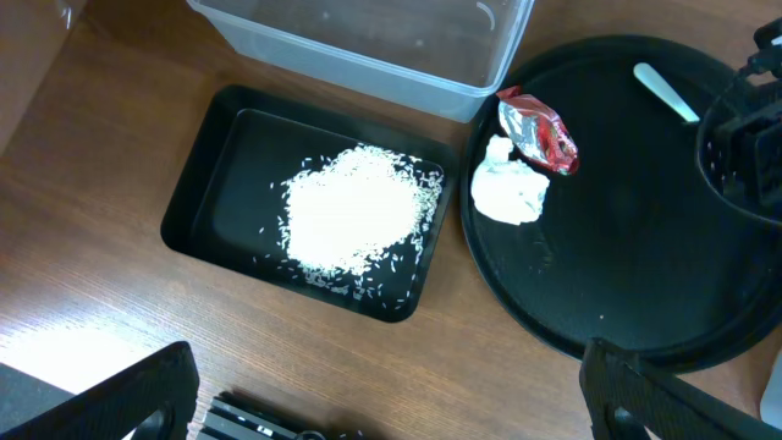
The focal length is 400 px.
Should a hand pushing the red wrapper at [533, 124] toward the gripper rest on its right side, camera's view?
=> yes
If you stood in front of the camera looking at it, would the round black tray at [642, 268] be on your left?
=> yes
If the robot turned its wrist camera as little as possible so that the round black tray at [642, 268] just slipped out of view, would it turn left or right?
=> left
